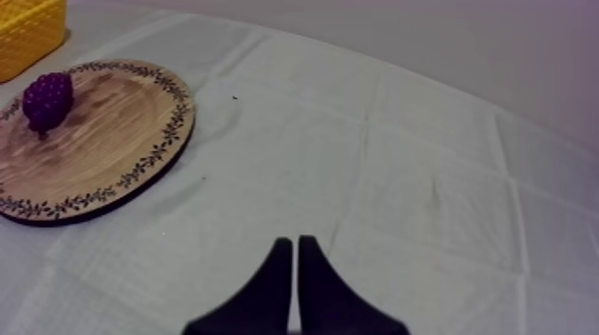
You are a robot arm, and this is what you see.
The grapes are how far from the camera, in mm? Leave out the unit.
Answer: 296
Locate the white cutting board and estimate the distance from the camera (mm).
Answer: Can't see any white cutting board.
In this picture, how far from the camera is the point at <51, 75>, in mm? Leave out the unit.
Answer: 312
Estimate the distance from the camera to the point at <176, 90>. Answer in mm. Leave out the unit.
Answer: 393
